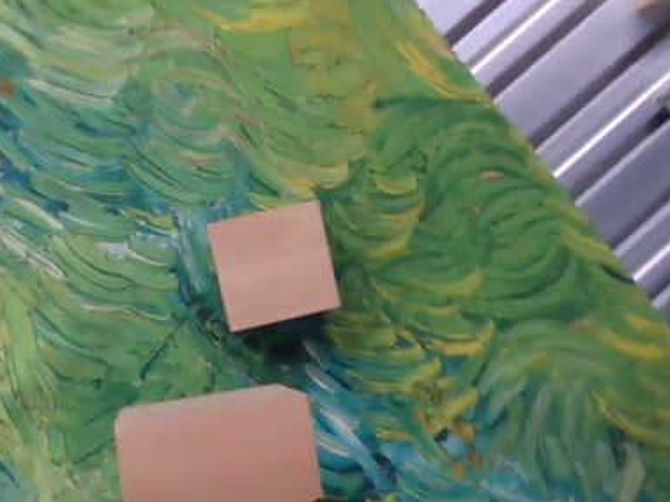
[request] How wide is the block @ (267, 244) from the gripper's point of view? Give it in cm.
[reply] Roughly 6.0 cm.
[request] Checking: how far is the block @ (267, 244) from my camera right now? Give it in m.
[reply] Roughly 0.418 m.
